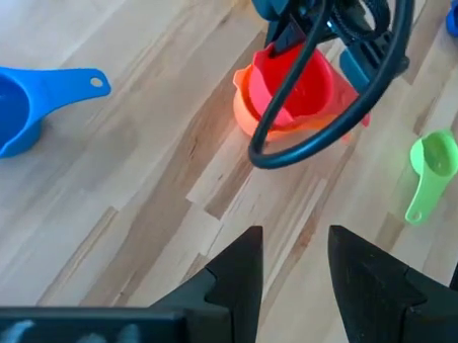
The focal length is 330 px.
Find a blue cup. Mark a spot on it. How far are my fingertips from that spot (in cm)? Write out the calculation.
Where the fingertips would meet: at (300, 242), depth: about 11.0 cm
Blue cup: at (0, 99), depth: about 30.3 cm
Ahead = object depth - fingertip depth = 30.3 - 11.0 = 19.3 cm
Right of the fingertips: about -26.2 cm
Down from the fingertips: about -9.9 cm
Total distance = sqrt(ahead^2 + right^2 + down^2) = sqrt(19.3^2 + (-26.2)^2 + (-9.9)^2) = 34.0 cm
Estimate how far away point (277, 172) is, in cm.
39.0
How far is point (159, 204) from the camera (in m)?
0.341
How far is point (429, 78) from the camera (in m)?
0.502
